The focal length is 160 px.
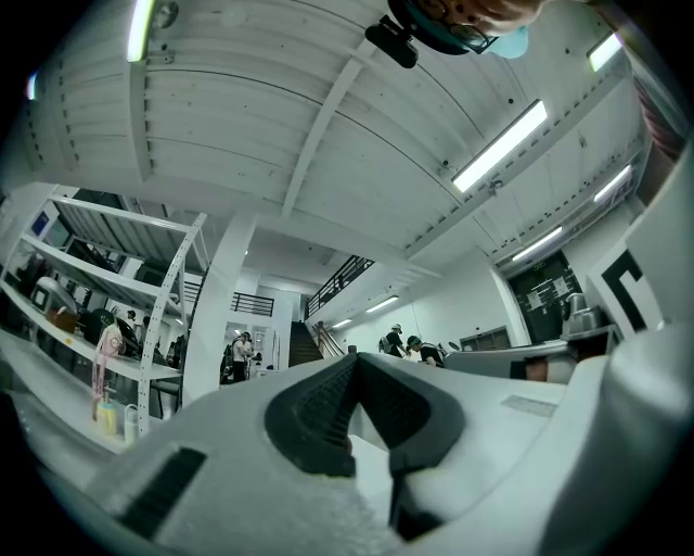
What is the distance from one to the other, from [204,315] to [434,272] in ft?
11.470

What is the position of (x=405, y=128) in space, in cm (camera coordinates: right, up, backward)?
(49.2, 133.6, -115.7)

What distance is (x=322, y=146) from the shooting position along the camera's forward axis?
128.9 cm

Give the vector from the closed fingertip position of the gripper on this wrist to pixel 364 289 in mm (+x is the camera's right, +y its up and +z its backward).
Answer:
(320, -283, -3713)

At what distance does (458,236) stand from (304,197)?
247.5 centimetres

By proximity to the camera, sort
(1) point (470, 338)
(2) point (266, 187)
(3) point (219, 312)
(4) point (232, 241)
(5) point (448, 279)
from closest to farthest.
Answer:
(3) point (219, 312) → (4) point (232, 241) → (2) point (266, 187) → (1) point (470, 338) → (5) point (448, 279)

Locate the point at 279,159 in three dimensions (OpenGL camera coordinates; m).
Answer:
(-0.709, 1.148, -1.345)

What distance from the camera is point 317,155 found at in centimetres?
137.0

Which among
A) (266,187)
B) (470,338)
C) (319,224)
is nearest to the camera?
(266,187)

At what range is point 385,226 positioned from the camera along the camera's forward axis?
2.258 meters

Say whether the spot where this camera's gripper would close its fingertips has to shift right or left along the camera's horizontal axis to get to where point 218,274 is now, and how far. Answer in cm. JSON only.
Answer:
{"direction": "left", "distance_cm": 109.0}

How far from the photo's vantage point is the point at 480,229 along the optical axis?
231.4 centimetres

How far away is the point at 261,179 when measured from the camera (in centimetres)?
150.5

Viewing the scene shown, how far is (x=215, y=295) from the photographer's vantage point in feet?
3.443

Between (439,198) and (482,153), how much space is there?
0.835 m

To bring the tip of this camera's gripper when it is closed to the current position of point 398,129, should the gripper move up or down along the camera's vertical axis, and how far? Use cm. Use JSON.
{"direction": "up", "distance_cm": 138.0}

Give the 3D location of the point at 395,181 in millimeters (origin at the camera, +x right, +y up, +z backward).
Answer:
(496, 1046, -1660)

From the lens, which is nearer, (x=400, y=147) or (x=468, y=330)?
(x=400, y=147)

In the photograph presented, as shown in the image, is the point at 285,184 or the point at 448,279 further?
the point at 448,279

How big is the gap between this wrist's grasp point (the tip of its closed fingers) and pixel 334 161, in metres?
1.787

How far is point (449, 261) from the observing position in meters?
3.119

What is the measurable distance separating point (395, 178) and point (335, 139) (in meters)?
0.756

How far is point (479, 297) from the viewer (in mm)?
2588

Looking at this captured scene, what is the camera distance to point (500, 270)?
9.838ft

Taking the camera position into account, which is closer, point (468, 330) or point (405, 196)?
point (405, 196)

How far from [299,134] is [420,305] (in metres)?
3.789

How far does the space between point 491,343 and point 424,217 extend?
98.63 inches
